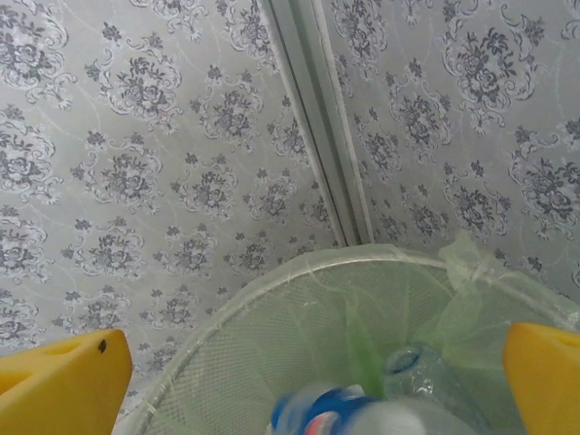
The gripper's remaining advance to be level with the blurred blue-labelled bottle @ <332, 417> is 8.1 cm.
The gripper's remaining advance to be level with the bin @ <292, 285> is 13.1 cm.
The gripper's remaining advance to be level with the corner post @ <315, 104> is 33.0 cm.
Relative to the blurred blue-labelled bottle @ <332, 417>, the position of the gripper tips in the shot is higher.
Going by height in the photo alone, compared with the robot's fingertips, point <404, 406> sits lower.
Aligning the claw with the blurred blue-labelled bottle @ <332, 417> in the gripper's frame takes 1.1 cm to the right and 14.3 cm down.
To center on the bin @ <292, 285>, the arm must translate left.
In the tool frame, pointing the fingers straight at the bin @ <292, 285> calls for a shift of 1.4 cm to the left and 8.3 cm down.
